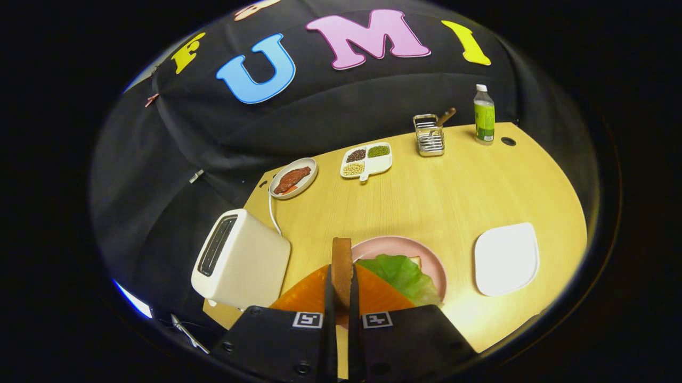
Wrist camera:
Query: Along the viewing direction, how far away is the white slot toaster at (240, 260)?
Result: 23.5 centimeters
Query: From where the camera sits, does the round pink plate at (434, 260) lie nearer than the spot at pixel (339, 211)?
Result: Yes
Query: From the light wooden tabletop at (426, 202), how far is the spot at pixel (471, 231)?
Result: 12.1 centimeters
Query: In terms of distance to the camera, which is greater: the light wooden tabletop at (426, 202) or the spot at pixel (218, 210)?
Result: The spot at pixel (218, 210)
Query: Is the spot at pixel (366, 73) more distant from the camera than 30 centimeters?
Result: Yes
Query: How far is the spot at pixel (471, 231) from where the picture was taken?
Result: 25.2 centimeters
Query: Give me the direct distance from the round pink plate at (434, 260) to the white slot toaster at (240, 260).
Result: 31.6 centimeters
